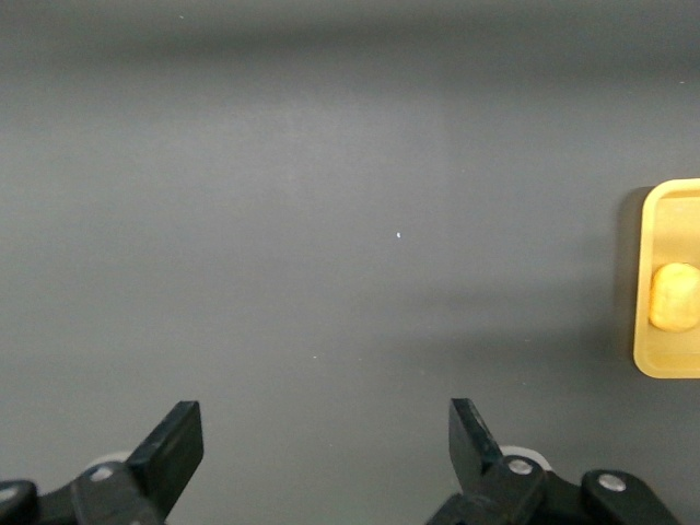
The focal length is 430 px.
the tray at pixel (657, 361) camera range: 58 centimeters
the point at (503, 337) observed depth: 61 centimeters
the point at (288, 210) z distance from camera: 60 centimeters
